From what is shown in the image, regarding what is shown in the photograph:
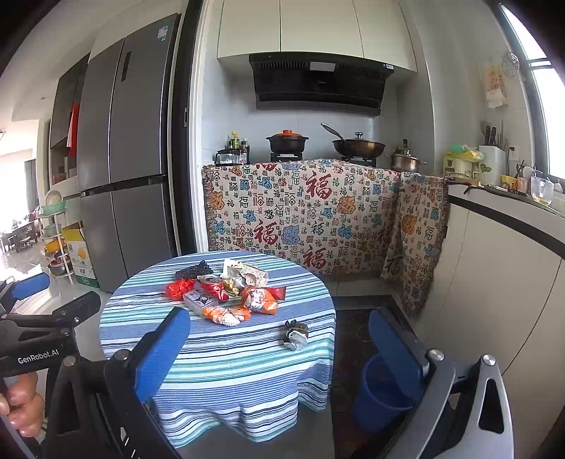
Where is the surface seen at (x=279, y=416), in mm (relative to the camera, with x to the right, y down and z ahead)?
(-1, 309, 288)

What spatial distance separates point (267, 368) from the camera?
1.163ft

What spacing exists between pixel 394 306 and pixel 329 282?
416mm

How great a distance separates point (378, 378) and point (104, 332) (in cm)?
85.3

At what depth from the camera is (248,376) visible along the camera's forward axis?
332 mm

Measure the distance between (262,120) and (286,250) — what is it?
2.912ft

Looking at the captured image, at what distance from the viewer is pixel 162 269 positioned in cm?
69.7

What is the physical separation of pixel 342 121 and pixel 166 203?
3.978 feet

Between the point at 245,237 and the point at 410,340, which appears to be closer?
the point at 410,340

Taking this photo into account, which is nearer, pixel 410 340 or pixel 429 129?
pixel 410 340

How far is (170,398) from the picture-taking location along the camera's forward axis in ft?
0.850

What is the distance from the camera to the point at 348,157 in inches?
45.49

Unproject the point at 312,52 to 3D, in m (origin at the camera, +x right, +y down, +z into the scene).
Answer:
(0.173, -0.992, 0.850)

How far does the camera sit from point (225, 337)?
0.426 m

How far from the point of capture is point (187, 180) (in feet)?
2.922

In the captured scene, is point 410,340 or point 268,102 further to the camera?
point 268,102

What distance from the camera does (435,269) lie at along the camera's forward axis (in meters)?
0.756

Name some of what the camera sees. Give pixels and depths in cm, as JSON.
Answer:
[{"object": "blue bin", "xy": [379, 392], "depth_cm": 59.0}, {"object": "blue striped cloth", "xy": [225, 359], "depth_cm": 36.5}]
